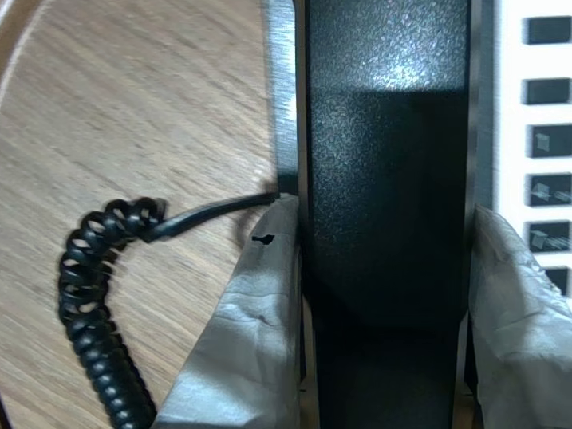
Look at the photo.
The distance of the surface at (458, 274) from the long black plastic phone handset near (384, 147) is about three centimetres.
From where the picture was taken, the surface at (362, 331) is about twelve centimetres away.
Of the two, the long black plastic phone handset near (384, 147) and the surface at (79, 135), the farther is the surface at (79, 135).
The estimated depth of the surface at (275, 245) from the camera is twelve centimetres.
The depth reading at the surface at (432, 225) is twelve centimetres.
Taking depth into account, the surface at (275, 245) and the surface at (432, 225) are four centimetres apart.
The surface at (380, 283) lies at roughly twelve centimetres from the camera.
